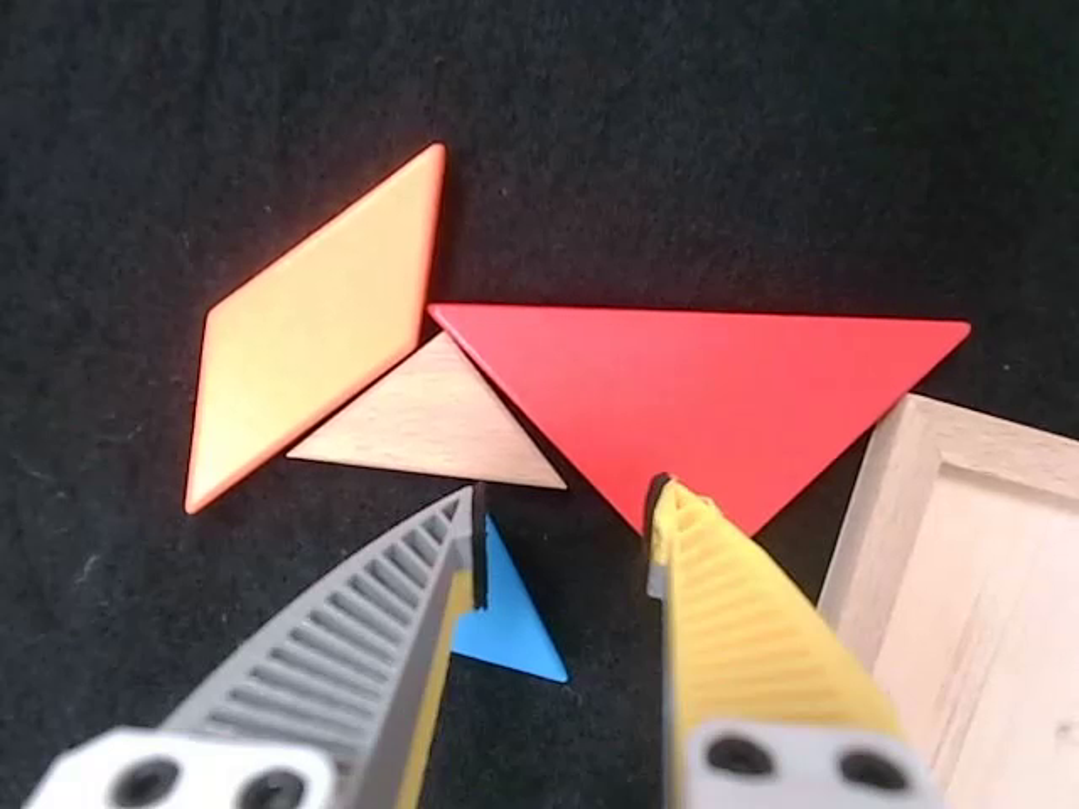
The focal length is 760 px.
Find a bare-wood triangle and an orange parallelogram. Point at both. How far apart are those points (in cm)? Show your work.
Bare-wood triangle: pixel (432, 433), depth ~ 13.1 cm
Orange parallelogram: pixel (312, 329), depth ~ 12.7 cm
Gap across the image ~ 2.6 cm
Depth gap = 13.1 - 12.7 = 0.4 cm
Straight-line distance = sqrt(gap across the image**2 + depth gap**2) = sqrt(2.6**2 + 0.4**2) = 2.6 cm
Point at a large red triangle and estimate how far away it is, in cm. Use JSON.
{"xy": [708, 396], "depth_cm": 13.3}
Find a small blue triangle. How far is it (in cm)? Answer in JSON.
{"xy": [506, 634], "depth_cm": 13.3}
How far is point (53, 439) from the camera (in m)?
0.14
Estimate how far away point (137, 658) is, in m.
0.14
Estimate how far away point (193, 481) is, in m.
0.13
